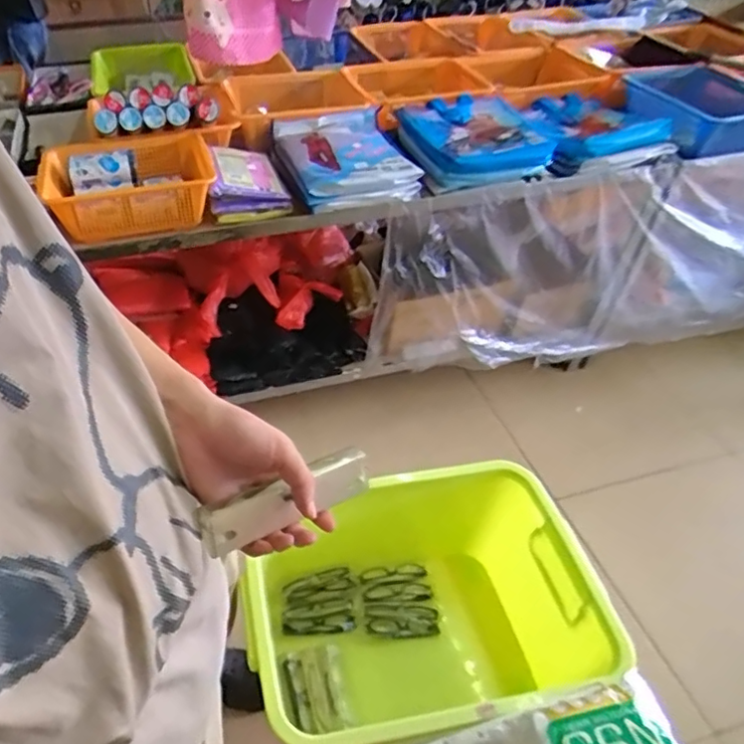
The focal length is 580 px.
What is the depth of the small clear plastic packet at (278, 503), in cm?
47.1
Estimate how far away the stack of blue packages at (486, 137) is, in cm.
154.4
